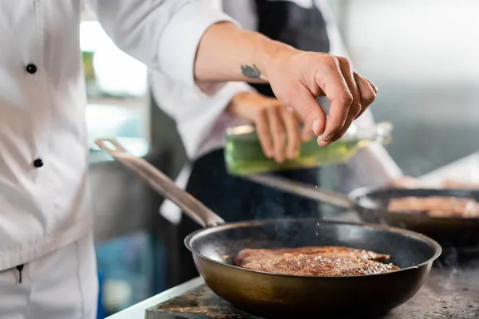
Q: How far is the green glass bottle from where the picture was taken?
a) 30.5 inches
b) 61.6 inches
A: b) 61.6 inches
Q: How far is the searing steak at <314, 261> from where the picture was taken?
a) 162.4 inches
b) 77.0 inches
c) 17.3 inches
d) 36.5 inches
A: d) 36.5 inches
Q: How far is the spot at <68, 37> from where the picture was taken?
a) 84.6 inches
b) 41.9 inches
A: b) 41.9 inches
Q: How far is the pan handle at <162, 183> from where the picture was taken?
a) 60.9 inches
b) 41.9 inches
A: b) 41.9 inches
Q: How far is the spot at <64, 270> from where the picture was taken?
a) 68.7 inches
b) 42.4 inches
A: b) 42.4 inches
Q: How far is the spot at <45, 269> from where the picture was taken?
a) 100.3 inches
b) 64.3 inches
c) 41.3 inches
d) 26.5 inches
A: c) 41.3 inches
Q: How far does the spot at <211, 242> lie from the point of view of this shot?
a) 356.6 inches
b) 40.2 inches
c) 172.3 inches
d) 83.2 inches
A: b) 40.2 inches
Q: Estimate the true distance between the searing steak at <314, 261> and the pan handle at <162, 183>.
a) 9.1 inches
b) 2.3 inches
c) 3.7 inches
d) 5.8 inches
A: a) 9.1 inches
